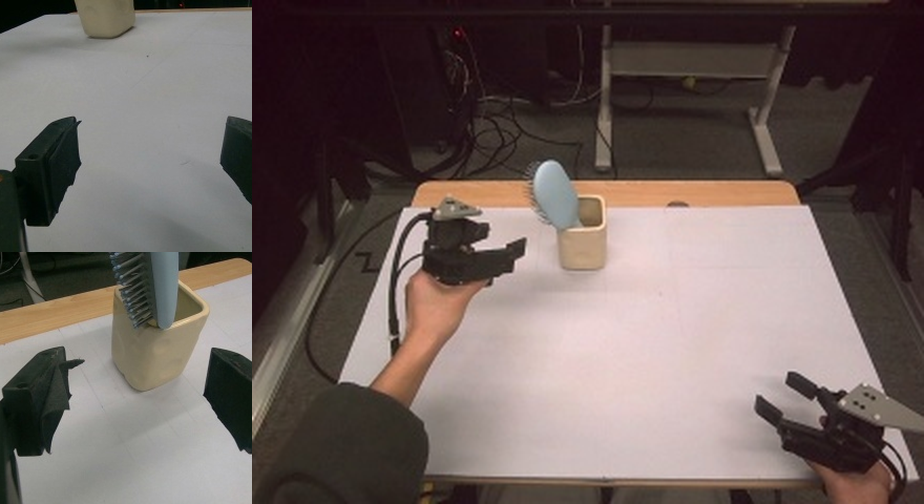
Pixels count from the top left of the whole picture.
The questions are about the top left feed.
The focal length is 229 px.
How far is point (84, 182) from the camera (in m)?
0.162
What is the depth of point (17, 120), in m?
0.242
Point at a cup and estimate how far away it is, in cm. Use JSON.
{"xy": [104, 17], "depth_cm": 37.0}
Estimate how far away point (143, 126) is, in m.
0.198
